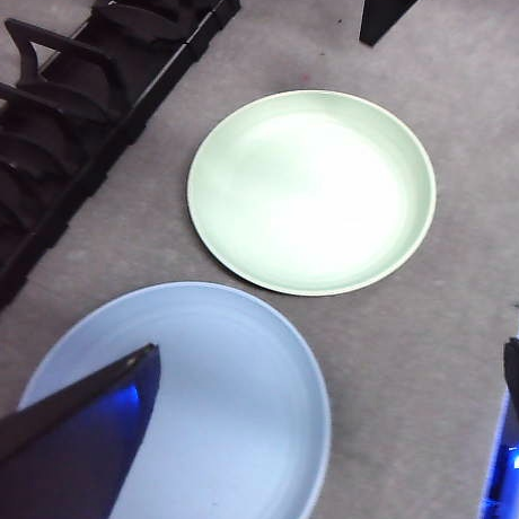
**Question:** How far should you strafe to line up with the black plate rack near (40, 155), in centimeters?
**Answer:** left 24.0 cm

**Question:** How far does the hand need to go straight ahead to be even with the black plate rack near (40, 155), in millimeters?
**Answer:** 308 mm

